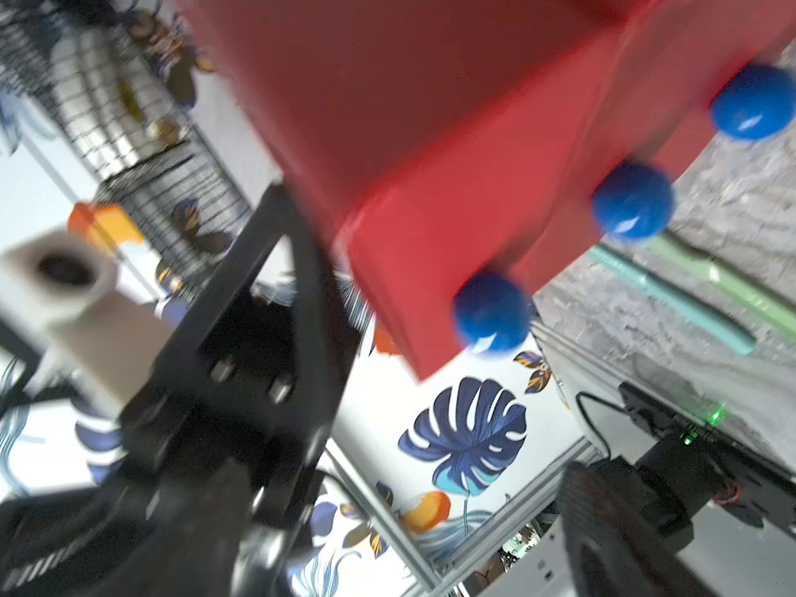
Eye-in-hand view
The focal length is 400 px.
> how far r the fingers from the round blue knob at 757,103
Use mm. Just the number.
193
